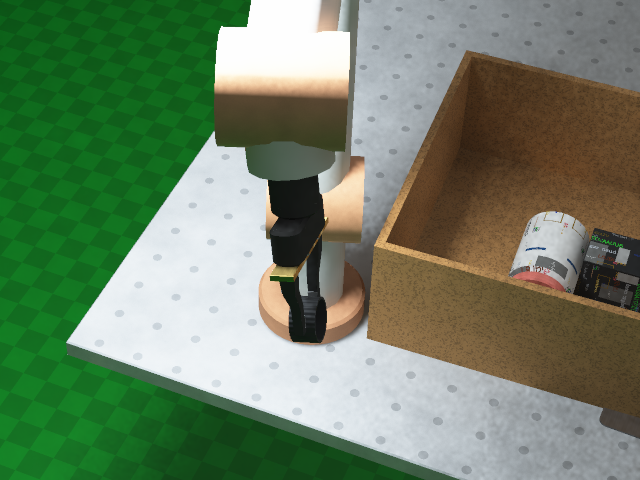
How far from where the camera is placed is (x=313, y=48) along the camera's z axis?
120.9 centimetres

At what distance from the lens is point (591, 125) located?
1.95m

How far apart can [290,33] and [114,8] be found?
2.50m

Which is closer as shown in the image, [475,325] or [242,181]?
[475,325]

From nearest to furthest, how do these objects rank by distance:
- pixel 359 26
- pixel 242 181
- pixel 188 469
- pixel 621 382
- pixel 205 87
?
pixel 621 382
pixel 242 181
pixel 359 26
pixel 188 469
pixel 205 87

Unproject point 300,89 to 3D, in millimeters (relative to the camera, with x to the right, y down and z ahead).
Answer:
(-16, -127, 1199)

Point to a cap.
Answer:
(312, 320)

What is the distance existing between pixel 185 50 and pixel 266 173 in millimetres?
2334

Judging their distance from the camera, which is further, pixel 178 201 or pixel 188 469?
pixel 188 469

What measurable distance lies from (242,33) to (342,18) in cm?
31.3

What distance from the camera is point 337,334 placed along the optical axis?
70.52 inches

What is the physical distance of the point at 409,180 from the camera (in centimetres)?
176.6

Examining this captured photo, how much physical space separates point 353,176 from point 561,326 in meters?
0.30

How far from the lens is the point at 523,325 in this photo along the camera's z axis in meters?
1.69

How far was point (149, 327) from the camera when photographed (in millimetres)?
1811

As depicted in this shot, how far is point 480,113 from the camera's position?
2004 mm

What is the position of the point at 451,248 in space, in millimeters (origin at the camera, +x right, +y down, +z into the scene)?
(177, 11, 1919)

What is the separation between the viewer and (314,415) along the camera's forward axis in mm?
1721
